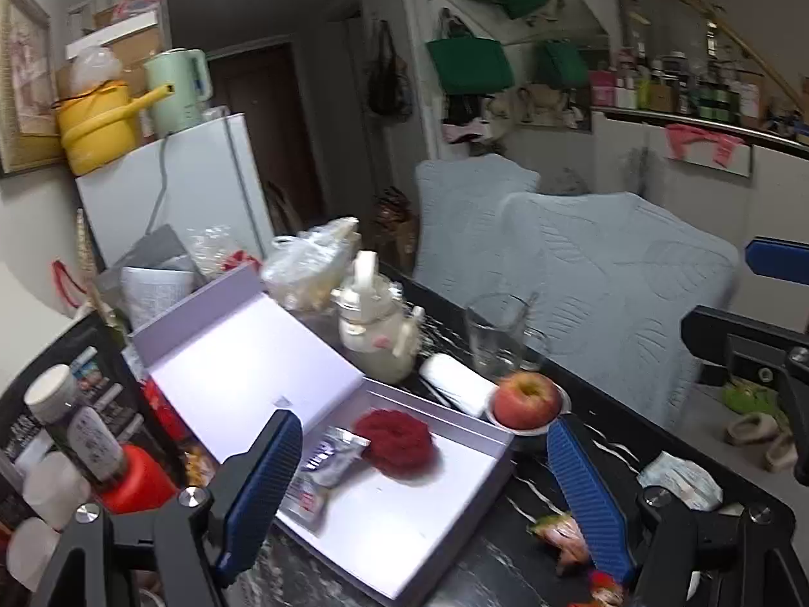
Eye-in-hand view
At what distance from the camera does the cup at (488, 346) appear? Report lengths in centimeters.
Approx. 51.2 centimeters.
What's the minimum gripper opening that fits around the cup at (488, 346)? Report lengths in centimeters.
Approx. 7.3 centimeters.
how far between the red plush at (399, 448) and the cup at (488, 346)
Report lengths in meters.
Approx. 0.179 meters.
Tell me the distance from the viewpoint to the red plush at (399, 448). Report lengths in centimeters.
Approx. 42.4 centimeters.
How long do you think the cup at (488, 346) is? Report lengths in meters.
Approx. 0.119 meters.
